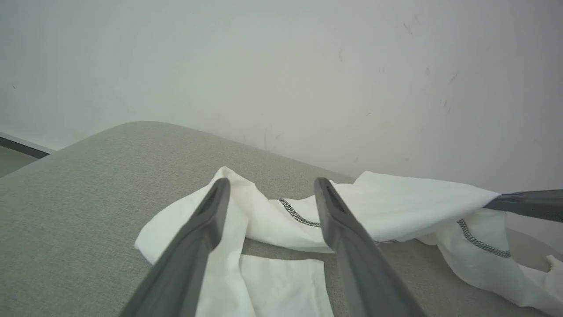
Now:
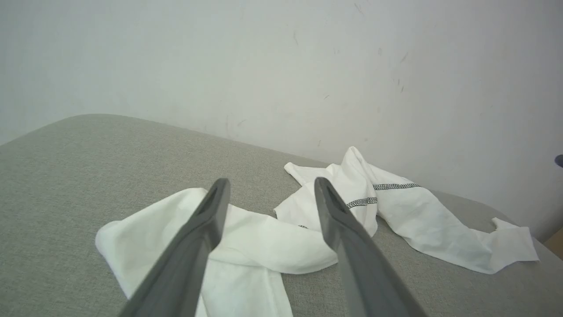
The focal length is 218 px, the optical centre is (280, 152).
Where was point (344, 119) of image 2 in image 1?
[384, 138]
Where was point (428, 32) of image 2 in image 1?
[481, 52]
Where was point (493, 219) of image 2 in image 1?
[548, 256]
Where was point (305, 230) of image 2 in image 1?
hidden
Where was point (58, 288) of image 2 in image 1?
[124, 289]
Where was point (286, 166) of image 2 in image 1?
hidden
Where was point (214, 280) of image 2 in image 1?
[265, 297]
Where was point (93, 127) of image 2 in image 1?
[149, 134]
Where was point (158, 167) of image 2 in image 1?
[208, 176]
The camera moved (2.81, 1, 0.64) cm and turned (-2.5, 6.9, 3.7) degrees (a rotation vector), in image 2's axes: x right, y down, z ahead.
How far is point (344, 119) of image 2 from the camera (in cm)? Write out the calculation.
Same point in image 1: (384, 138)
Lens distortion: small
Without the rotation = (384, 138) rotated by (2.5, -6.9, -3.7) degrees = (352, 124)
Parallax in x = 352 − 344 = 8 px, too small to triangulate
Estimated depth ≈ 58.5 cm
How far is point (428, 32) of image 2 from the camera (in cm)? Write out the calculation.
Same point in image 1: (481, 52)
Lens distortion: too large to triangulate
Estimated depth ≈ 48.6 cm
